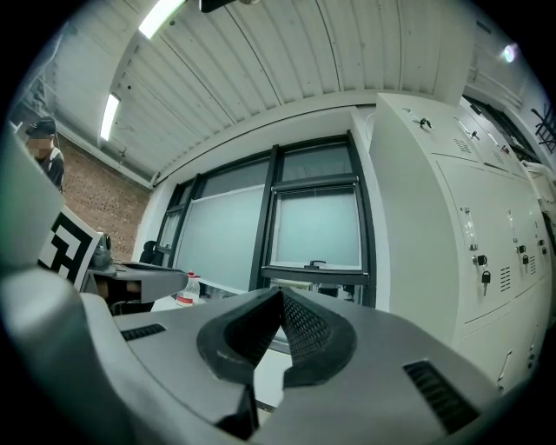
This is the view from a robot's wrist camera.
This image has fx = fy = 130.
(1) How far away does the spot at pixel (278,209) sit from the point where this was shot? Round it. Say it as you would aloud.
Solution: one hundred thirty-three centimetres
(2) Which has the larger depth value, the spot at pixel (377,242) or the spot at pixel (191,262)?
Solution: the spot at pixel (191,262)
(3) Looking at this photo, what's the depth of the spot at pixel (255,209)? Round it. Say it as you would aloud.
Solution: one hundred forty-two centimetres
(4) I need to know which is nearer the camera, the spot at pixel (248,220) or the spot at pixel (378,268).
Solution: the spot at pixel (378,268)
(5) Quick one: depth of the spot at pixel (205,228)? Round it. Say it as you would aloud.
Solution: one hundred sixty-seven centimetres
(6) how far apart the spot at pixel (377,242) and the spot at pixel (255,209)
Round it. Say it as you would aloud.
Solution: one hundred seventeen centimetres
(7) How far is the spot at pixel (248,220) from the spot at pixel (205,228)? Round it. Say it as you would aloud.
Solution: seventy-three centimetres
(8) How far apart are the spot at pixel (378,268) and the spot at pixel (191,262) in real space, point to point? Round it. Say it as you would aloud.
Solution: two hundred five centimetres
